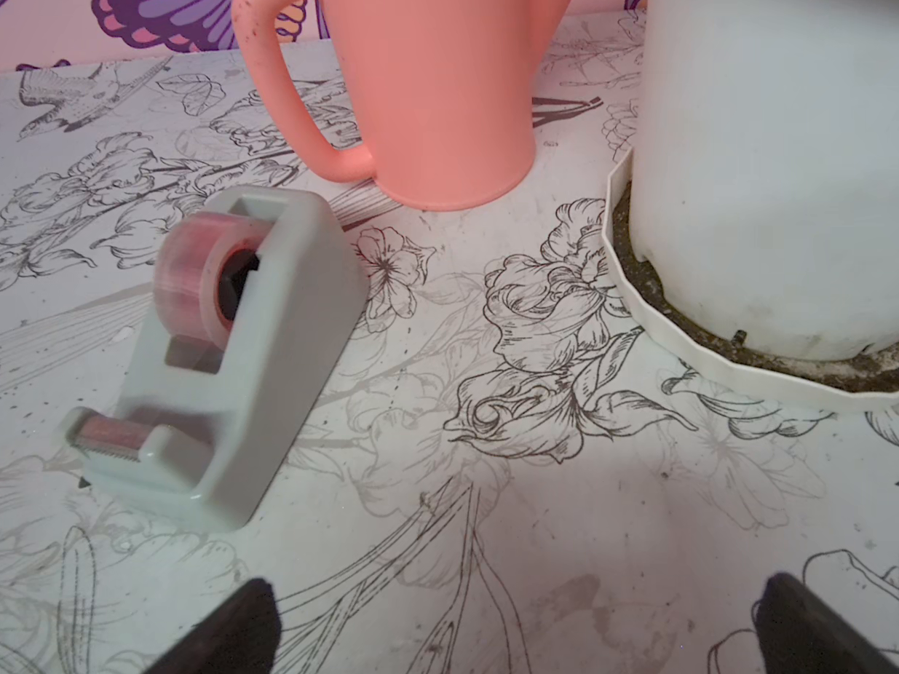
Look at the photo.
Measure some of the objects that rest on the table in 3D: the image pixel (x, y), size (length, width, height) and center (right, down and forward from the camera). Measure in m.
- gray tape dispenser: [260, 293], [0.107, 0.056, 0.061], [-0.079, 0.002, 0.190] m

